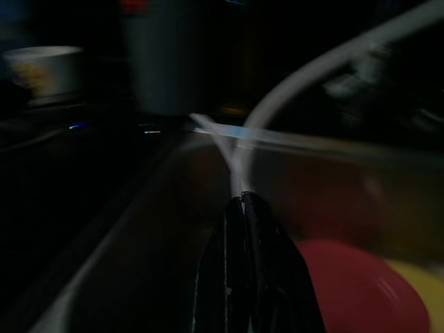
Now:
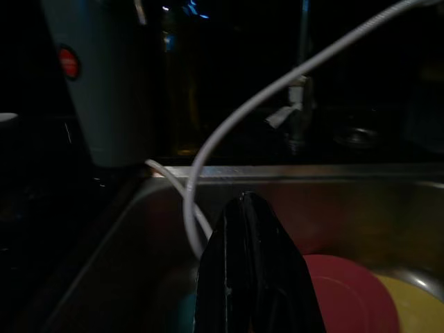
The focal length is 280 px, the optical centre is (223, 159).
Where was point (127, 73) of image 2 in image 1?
[188, 17]
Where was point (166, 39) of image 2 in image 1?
out of view
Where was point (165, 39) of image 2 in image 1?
out of view
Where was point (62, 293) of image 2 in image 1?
[108, 226]
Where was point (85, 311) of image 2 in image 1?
[126, 248]
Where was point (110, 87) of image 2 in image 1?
[169, 30]
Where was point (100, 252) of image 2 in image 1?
[144, 195]
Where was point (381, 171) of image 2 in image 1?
[441, 162]
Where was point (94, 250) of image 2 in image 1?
[138, 193]
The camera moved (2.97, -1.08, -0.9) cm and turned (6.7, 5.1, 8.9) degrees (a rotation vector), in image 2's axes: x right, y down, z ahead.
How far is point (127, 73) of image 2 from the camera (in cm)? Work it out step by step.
Match in image 1: (188, 17)
Lens distortion: small
With the camera's turn undone = (188, 17) rotated by (-6.7, -5.1, -8.9) degrees = (146, 62)
Disparity in x = 146 - 127 = 19 px
Pixels from centre = 146 - 223 = -77 px
Depth = (focal length × move right - pixels from centre × move ahead) / disparity = (280 × 2.97 - (-77) × (-0.9)) / 19 = (831.6 - 69.3) / 19 = 762.3 / 19 = 40.1 cm
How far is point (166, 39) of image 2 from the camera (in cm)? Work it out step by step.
Match in image 1: out of view, so can't triangulate
Depth ≈ 40.8 cm
